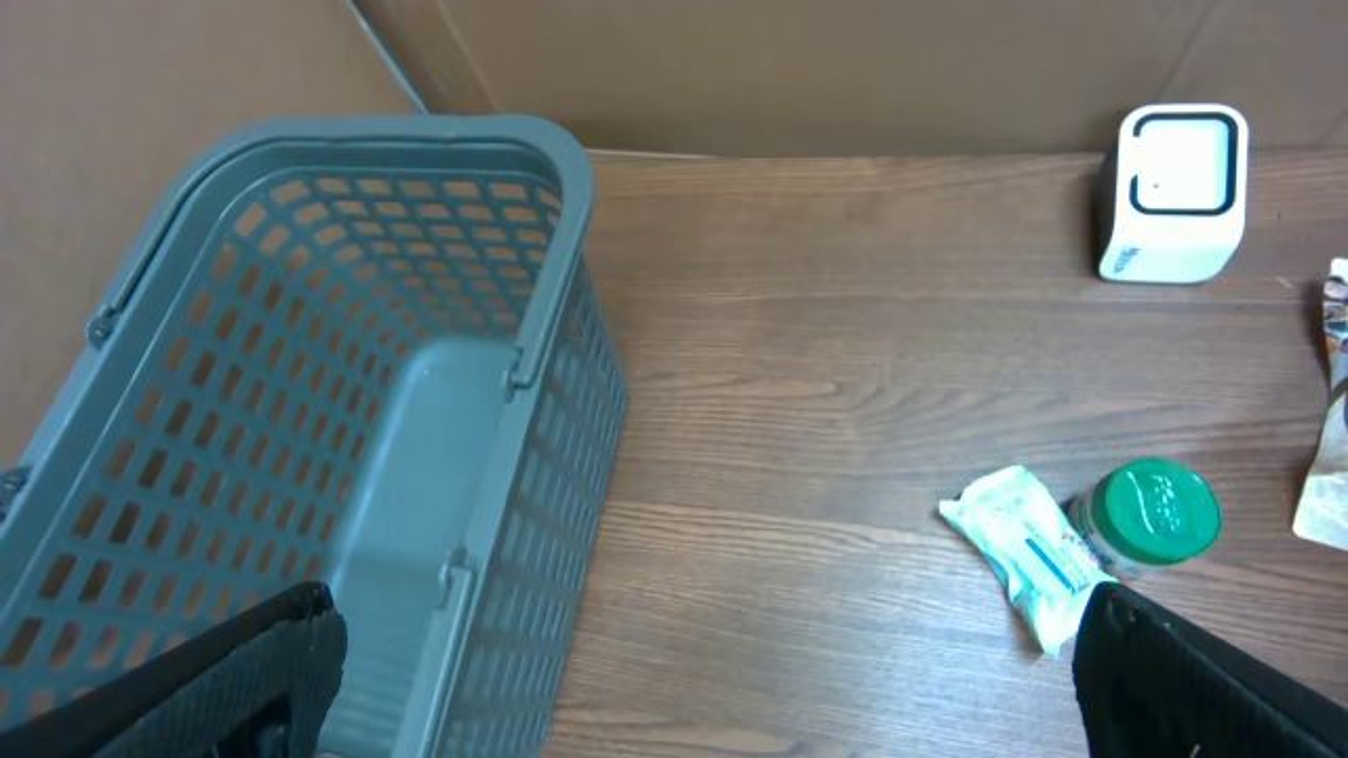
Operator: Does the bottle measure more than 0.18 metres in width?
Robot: No.
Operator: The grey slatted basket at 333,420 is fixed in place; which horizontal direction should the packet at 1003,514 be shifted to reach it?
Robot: left
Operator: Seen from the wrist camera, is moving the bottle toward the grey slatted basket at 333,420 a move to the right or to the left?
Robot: left
